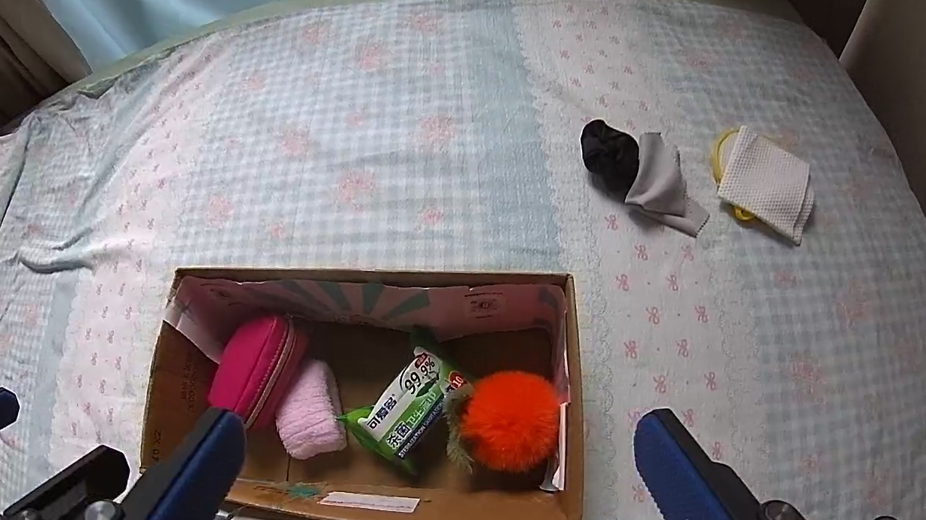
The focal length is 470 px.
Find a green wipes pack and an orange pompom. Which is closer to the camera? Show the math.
Green wipes pack: pixel (409, 405), depth ~ 33.7 cm
Orange pompom: pixel (511, 420), depth ~ 30.2 cm
Depths: 30.2 < 33.7
Answer: orange pompom
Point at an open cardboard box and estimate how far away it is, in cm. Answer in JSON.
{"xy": [575, 476], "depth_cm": 25.6}
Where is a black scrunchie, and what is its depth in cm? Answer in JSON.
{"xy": [609, 148], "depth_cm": 40.4}
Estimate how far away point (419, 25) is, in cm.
56.5
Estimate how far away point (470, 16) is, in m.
0.557
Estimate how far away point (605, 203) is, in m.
0.427
